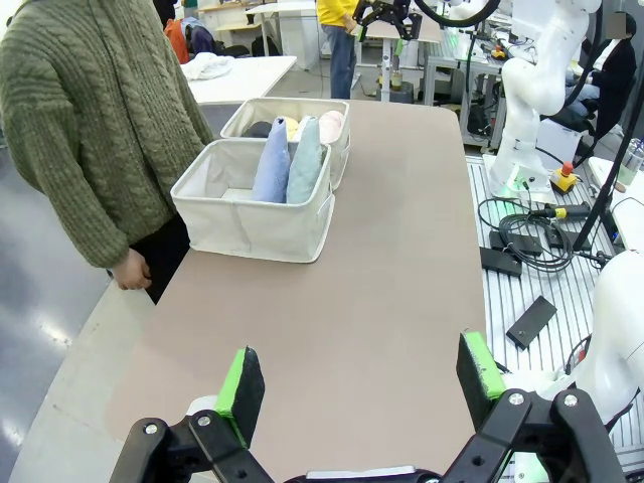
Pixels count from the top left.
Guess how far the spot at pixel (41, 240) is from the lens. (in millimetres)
2155
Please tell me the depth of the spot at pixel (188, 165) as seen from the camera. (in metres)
0.777
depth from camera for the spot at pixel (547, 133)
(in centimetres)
202.4
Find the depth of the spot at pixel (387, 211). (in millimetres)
789
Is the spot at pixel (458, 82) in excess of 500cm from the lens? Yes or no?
No
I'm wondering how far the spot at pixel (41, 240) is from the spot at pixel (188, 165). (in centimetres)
224.6
